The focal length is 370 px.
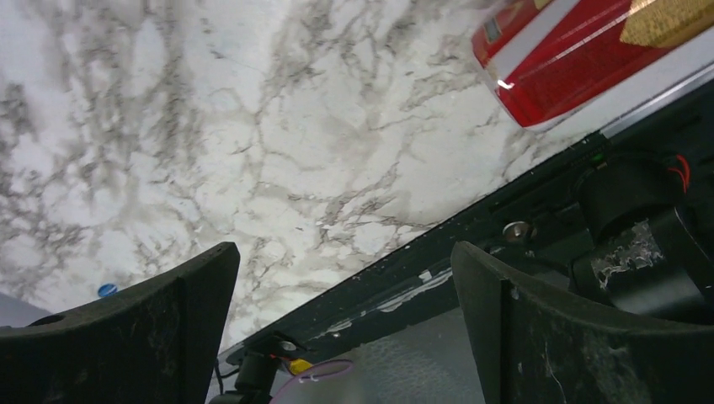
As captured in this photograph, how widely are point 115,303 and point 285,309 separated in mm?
473

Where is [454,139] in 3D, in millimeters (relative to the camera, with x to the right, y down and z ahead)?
(77, -53, 297)

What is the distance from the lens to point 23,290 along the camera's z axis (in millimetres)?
640

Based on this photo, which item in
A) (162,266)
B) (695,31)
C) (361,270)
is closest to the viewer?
(695,31)

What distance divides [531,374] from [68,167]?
47.9 cm

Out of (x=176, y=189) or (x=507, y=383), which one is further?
(x=176, y=189)

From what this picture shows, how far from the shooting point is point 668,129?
255mm

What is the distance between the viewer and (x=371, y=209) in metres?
0.368

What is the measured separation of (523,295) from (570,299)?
0.011 m

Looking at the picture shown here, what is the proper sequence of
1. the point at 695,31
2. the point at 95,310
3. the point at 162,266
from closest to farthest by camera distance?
1. the point at 95,310
2. the point at 695,31
3. the point at 162,266

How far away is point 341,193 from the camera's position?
0.359 metres

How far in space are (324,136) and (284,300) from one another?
29.3 centimetres

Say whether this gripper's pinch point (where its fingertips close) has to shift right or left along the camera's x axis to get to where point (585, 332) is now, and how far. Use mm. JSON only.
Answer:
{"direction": "right", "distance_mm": 48}

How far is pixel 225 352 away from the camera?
693 millimetres

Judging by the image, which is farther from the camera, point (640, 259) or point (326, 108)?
point (326, 108)

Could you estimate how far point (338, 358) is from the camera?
24.67 inches

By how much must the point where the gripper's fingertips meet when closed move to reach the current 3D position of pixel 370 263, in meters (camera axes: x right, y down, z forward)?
(0.019, 0.052, 0.281)

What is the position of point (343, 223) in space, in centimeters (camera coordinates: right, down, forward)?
(-1.8, 2.0, 38.9)

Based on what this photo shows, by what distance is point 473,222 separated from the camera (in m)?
0.358

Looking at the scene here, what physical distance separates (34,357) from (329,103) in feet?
0.855

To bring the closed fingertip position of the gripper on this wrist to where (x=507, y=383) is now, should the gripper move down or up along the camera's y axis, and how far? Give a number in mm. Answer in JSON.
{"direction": "down", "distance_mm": 31}

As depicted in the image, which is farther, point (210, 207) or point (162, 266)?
point (162, 266)

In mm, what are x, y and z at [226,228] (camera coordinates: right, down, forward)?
(-155, 28, 425)

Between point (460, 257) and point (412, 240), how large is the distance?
25.3cm

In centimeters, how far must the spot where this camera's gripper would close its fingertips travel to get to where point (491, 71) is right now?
12.6

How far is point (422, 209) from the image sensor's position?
1.174ft

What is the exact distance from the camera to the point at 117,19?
269 millimetres
